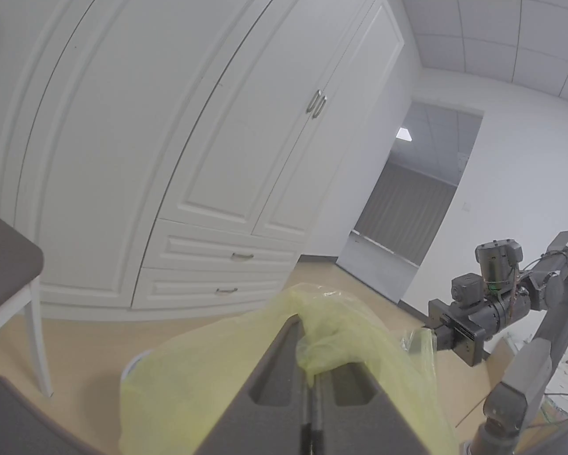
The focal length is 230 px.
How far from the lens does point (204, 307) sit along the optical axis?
984mm

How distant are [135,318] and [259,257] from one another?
0.581 metres

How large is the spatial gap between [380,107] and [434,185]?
17.051ft

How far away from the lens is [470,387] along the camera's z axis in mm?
1151

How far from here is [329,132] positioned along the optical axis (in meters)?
0.968

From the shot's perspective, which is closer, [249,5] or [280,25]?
[249,5]

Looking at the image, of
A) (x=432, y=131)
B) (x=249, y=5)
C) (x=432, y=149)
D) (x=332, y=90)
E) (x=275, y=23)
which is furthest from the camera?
(x=432, y=149)

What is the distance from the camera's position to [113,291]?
66.8 cm

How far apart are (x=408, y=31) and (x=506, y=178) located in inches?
76.09

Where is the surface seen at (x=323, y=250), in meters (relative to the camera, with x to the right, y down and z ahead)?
(0.449, 0.274, 2.629)

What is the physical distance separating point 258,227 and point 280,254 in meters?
0.245

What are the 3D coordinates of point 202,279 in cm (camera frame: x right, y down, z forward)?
(-32.7, 20.9, 89.9)

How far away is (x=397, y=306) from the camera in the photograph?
226.3 centimetres

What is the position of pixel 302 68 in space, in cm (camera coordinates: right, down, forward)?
(5.6, -57.7, 71.3)

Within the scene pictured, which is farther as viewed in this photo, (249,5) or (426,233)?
(426,233)

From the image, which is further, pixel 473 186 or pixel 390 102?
pixel 390 102

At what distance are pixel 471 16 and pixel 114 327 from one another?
326.6 centimetres

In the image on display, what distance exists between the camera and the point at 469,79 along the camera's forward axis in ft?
6.031

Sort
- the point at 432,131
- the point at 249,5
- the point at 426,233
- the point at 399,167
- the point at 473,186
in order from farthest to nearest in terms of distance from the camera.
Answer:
the point at 399,167
the point at 426,233
the point at 432,131
the point at 473,186
the point at 249,5

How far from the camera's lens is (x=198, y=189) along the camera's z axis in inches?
28.06

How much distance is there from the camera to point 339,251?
2904mm

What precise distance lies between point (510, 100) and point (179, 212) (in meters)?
3.189

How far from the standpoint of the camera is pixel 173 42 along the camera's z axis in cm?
44.3
